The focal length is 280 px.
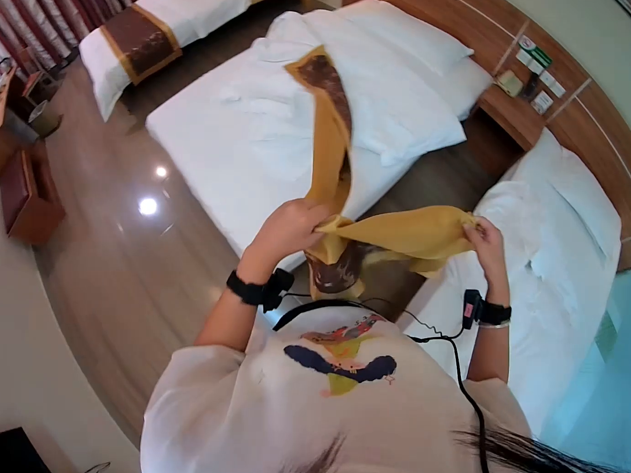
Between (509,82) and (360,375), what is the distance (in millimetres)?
1851

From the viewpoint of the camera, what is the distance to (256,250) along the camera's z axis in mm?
384

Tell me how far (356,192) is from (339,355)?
95.6 cm

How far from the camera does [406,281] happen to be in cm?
138.8

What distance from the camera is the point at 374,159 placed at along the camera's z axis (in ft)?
3.792

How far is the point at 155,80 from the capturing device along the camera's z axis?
1454mm

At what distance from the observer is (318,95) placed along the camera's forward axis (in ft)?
2.865

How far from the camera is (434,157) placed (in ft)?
4.728

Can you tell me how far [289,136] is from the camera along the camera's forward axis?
3.892 feet

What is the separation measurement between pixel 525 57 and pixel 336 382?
6.262 ft

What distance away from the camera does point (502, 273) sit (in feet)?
1.354

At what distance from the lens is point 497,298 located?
1.293 ft

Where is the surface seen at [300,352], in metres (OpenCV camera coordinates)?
(-0.017, 0.128, 0.292)

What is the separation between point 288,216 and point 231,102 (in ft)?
3.634

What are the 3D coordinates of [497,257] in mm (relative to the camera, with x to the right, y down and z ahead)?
(315, 37, 411)

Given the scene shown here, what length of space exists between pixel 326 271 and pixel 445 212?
249 millimetres

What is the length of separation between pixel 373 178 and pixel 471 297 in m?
0.821

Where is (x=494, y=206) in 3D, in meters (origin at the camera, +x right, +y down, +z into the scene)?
(0.854, -0.143, 1.137)
